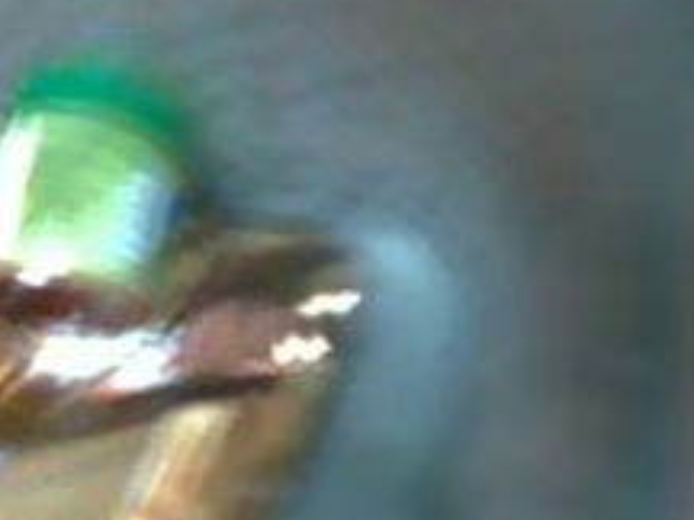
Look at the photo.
Question: How far does the spot at pixel [679, 325] lie from the point of view of this shot?
Answer: The range from the camera to the spot at pixel [679, 325] is 0.219m.

Question: From this vantage point, how far off is the spot at pixel [281, 235]?
Answer: The camera is separated from the spot at pixel [281, 235] by 0.461m.

Question: I'd like the distance from the camera to the spot at pixel [239, 473].
Answer: The camera sees the spot at pixel [239, 473] at a depth of 0.412m.

Question: From where this photo was taken, how far away is the spot at pixel [165, 184]?
Answer: Along the camera's viewing axis, the spot at pixel [165, 184] is 0.432m out.

Question: Is the spot at pixel [358, 27] in excess of 0.2m from the lens? Reply YES or NO.
Answer: YES.

Question: How long would a straight line from the spot at pixel [59, 126] to the spot at pixel [281, 235] be?
Answer: In the real scene, the spot at pixel [59, 126] and the spot at pixel [281, 235] are separated by 0.096m, point to point.

Question: What's the depth to the spot at pixel [59, 126]?
Answer: From where the picture was taken, the spot at pixel [59, 126] is about 0.421m away.

Question: How far back from the lens is the spot at pixel [133, 373]?
Answer: The camera depth at the spot at pixel [133, 373] is 0.412m.

